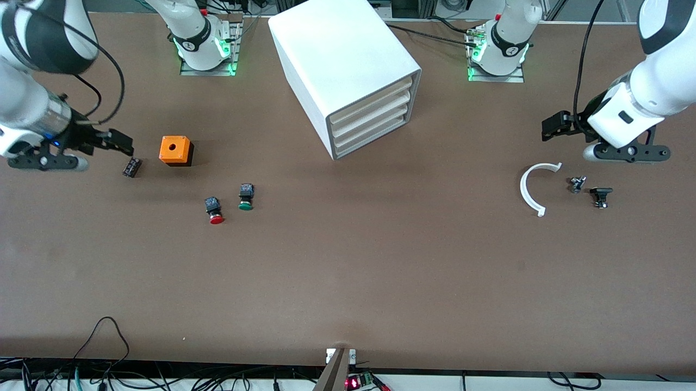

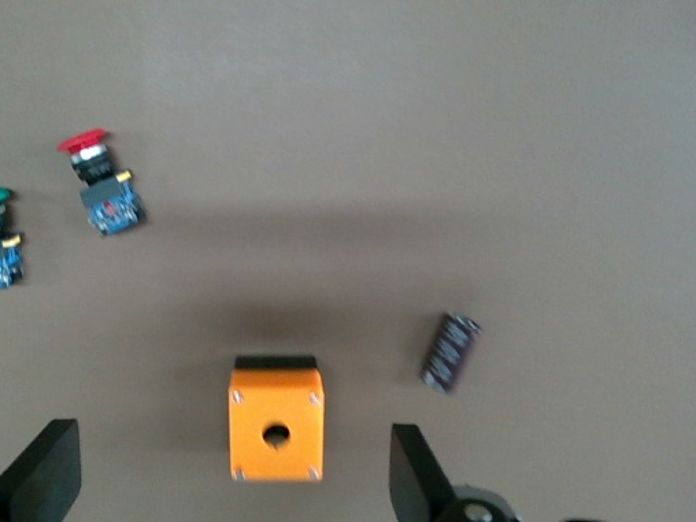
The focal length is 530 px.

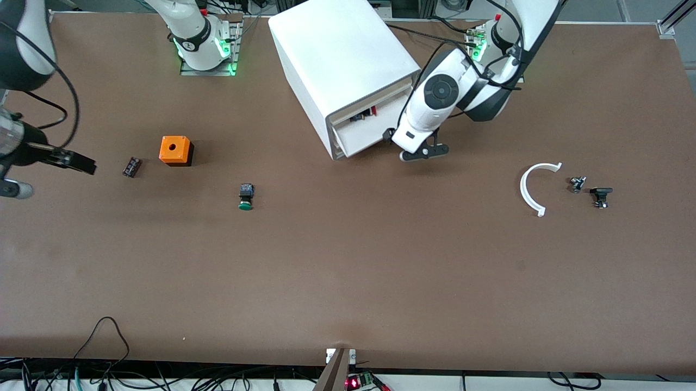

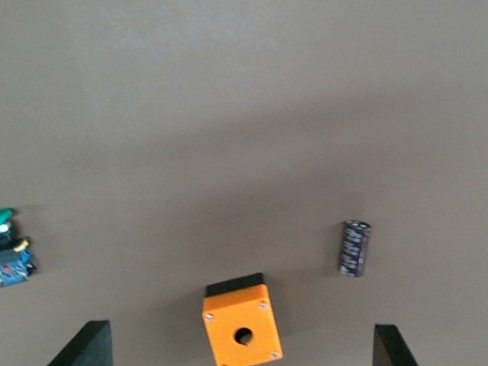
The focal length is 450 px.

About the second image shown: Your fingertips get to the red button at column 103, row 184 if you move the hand 117 mm to the left, 76 mm up and 251 mm forward.
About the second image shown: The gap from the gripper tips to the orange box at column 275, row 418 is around 257 mm.
